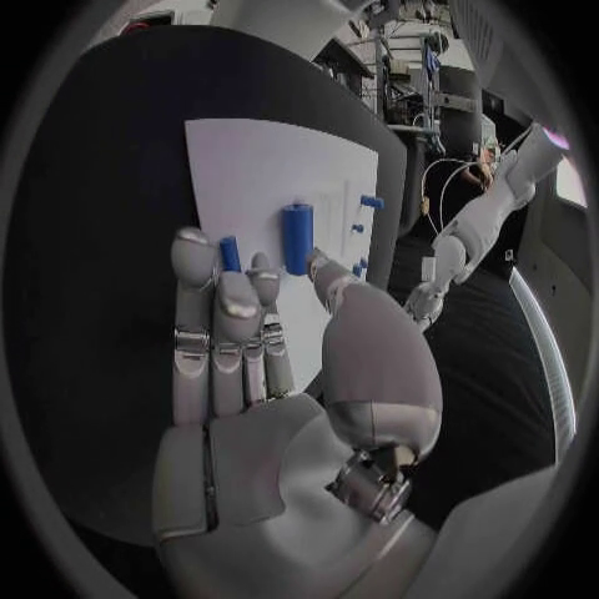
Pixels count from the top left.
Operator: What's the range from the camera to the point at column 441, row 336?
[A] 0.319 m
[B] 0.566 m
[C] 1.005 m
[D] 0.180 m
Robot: C
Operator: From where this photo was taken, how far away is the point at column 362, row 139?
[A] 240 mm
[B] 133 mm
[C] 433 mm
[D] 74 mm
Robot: A
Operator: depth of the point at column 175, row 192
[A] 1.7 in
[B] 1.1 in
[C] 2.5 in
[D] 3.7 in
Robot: D
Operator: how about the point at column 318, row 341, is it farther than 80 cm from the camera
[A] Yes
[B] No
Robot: B
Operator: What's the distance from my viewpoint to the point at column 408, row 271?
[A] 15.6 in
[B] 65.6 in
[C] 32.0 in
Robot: B
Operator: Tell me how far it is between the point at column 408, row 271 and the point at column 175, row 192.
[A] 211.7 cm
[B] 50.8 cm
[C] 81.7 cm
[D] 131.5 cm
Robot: A
